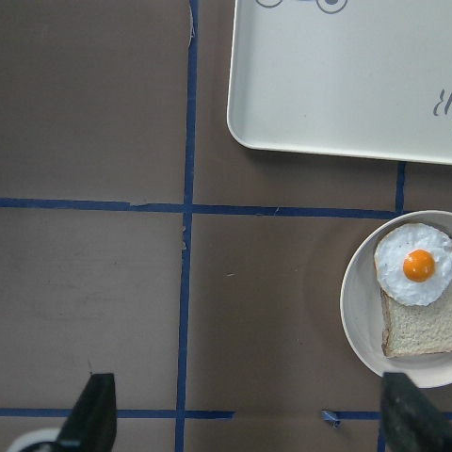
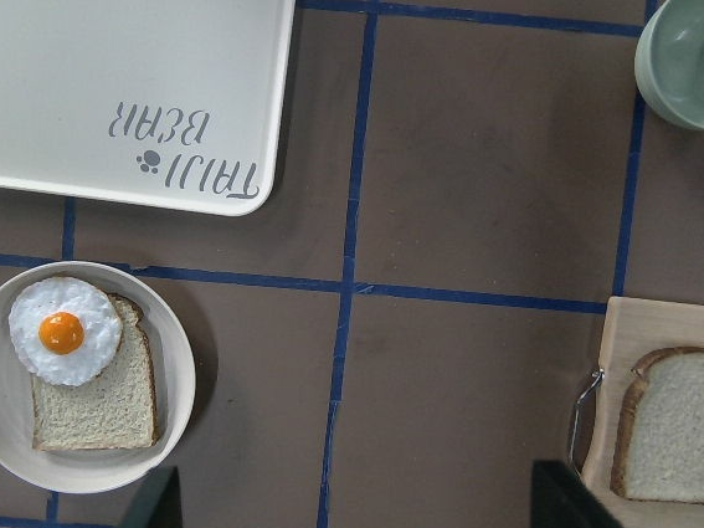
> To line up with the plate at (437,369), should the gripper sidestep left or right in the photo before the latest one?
right
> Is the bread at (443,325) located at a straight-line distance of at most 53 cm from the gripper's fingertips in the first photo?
yes
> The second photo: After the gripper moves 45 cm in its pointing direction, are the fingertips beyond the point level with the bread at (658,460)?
yes
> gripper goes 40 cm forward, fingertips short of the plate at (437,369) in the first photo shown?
no
